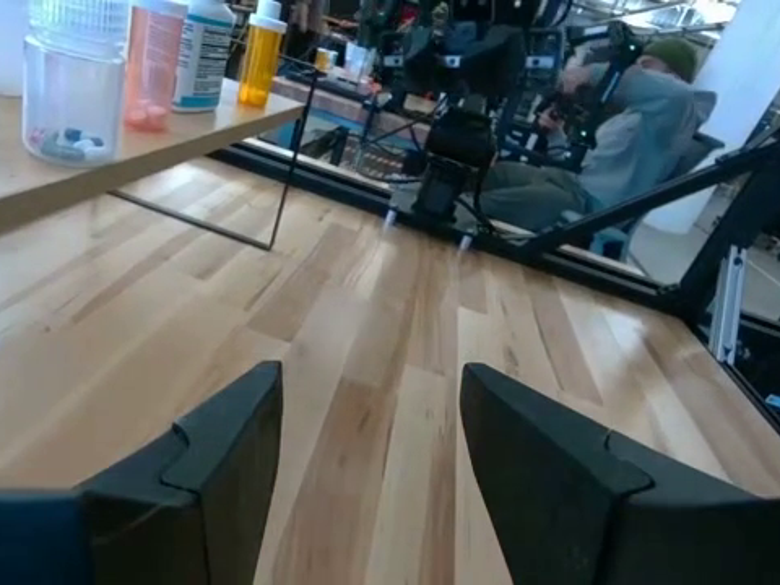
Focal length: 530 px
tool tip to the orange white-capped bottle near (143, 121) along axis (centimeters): 18
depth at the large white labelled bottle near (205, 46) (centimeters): 31
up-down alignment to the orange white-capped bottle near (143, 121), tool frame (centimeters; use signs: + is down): -5
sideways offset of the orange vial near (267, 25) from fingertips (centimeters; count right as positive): -6
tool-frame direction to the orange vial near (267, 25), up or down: up
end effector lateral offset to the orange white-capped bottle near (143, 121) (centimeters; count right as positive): -11
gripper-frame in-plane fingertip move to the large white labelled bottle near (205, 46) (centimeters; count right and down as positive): -9, -9
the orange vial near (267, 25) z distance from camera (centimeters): 38
